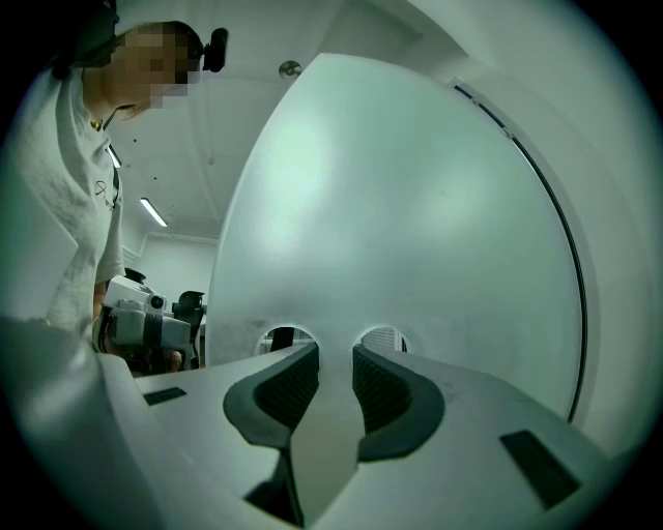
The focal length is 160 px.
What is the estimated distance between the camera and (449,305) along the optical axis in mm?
116

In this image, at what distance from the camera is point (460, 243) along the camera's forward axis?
0.410 ft

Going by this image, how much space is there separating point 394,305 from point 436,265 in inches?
2.11

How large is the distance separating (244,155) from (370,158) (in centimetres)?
319.7

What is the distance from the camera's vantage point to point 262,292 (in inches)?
4.60

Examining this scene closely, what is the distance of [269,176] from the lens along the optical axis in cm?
12.4

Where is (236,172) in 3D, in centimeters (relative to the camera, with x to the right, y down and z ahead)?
(-184.7, -181.6, 249.9)

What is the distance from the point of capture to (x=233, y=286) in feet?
0.378

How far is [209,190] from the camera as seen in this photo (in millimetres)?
2550

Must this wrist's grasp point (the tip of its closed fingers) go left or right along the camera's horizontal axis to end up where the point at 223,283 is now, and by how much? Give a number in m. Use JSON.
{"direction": "left", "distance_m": 0.083}

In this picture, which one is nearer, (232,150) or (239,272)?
(239,272)

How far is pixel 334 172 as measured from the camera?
0.418 ft

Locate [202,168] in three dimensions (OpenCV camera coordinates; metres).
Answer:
(-2.227, -1.683, 1.973)

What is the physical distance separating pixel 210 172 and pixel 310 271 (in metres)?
3.438

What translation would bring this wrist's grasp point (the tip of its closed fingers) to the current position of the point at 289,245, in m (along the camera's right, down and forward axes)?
(-0.026, -0.069, 0.014)

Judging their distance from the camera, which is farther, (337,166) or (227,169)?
(227,169)

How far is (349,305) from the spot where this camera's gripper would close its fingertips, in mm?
32

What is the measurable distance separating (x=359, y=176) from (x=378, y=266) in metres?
0.082

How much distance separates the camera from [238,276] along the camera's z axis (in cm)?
11.6

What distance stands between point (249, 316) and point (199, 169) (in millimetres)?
3340

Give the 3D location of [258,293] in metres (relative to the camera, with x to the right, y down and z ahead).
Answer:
(-0.058, 0.022, 0.116)

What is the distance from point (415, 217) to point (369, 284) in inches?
2.89

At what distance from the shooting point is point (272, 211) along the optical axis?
12.1 centimetres
